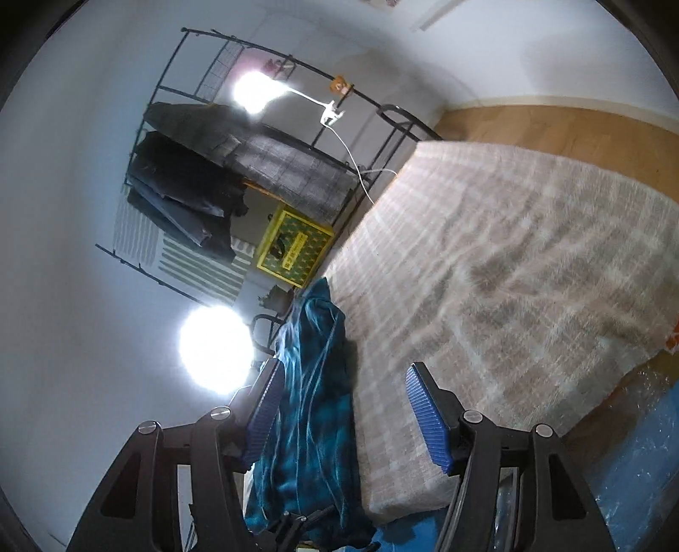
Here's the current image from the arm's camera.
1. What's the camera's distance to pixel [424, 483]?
roughly 7.9 inches
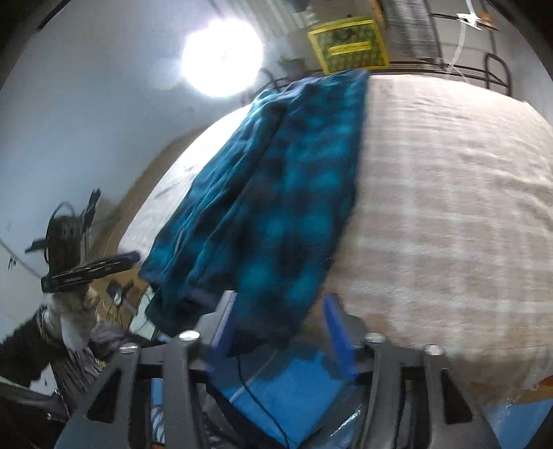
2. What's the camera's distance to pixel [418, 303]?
roughly 4.4 inches
